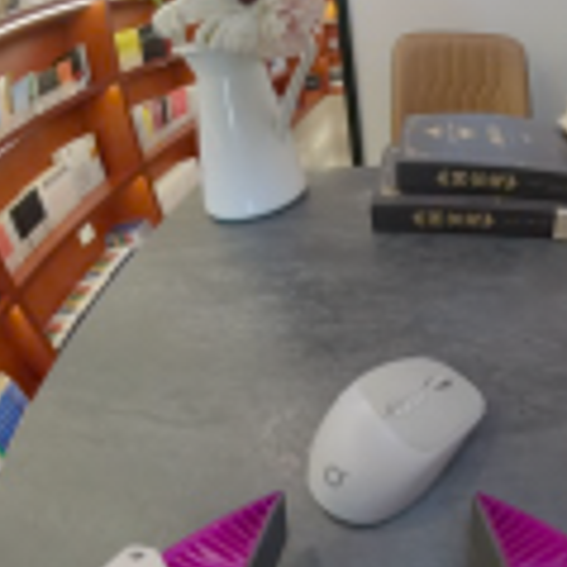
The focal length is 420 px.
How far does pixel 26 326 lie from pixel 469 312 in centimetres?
133.9

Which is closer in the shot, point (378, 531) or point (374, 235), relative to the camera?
point (378, 531)

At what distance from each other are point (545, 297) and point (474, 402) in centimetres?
13.7

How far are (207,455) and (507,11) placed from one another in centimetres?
140.5

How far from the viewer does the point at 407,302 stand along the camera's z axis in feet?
1.000

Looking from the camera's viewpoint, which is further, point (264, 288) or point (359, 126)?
point (359, 126)

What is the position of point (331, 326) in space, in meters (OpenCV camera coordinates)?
(0.035, 0.031, 0.303)

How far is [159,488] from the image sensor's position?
0.225 meters

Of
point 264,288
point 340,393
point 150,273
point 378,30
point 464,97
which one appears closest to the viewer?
point 340,393

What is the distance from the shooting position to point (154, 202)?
5.999 ft

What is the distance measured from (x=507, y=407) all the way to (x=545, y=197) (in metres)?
0.225

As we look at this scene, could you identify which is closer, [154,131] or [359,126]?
[359,126]

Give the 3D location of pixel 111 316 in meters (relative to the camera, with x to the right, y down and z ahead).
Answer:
(-0.171, 0.027, 0.385)

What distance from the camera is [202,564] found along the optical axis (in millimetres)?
95

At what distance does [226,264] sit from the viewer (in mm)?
405

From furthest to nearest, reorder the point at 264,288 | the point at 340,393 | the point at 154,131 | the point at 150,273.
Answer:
1. the point at 154,131
2. the point at 150,273
3. the point at 264,288
4. the point at 340,393

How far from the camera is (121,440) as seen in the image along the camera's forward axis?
0.858ft

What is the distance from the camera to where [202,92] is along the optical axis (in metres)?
0.415

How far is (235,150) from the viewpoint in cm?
43.5

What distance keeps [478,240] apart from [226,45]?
0.957ft

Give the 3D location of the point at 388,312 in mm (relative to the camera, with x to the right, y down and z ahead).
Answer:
(77, 21, 302)

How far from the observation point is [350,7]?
113.1 centimetres

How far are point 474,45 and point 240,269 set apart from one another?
1077 mm
